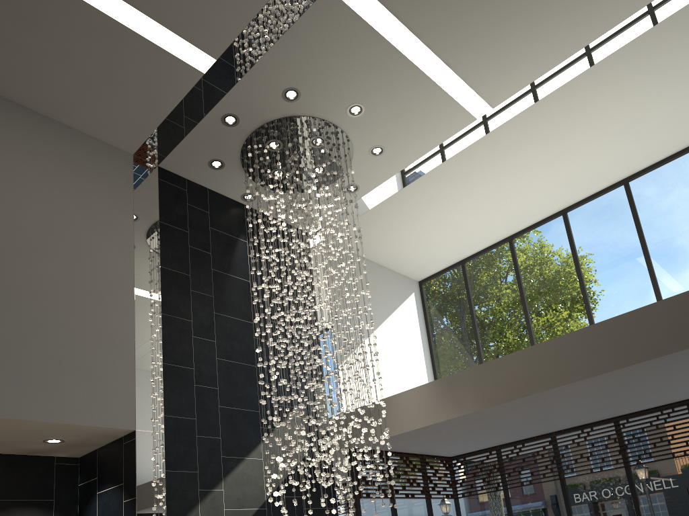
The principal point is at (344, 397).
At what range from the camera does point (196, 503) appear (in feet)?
19.0

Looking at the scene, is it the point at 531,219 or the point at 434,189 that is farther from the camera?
the point at 531,219

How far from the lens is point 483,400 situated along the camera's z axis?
630 centimetres

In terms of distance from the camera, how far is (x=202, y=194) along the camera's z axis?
6.99m

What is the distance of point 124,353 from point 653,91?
6.30 m

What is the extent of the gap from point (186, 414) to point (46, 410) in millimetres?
1373

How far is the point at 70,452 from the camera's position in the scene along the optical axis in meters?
6.10

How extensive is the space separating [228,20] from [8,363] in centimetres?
348

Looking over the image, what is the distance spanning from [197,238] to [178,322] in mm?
1173

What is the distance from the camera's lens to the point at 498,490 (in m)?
8.49

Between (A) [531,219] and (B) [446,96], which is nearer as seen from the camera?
(B) [446,96]

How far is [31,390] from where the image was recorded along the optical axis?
4.94m

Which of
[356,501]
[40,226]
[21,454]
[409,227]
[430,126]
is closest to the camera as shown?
[40,226]

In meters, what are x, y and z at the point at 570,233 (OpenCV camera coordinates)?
(3.22, -2.34, 8.29)

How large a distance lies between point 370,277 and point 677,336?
16.2 ft

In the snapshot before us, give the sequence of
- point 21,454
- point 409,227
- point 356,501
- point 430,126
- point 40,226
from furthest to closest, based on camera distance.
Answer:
1. point 409,227
2. point 356,501
3. point 430,126
4. point 21,454
5. point 40,226

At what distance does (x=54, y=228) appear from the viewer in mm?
5501

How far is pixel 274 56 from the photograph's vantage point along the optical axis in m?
5.38

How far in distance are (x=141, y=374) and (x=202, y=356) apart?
2.58 feet

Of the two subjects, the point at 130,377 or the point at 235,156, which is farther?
the point at 235,156

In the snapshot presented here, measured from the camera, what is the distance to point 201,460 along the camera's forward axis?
5.96 metres

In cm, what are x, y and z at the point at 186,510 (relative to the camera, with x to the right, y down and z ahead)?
(-155, 111, 569)

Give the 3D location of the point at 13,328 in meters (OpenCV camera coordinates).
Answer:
(-2.84, -0.59, 4.98)
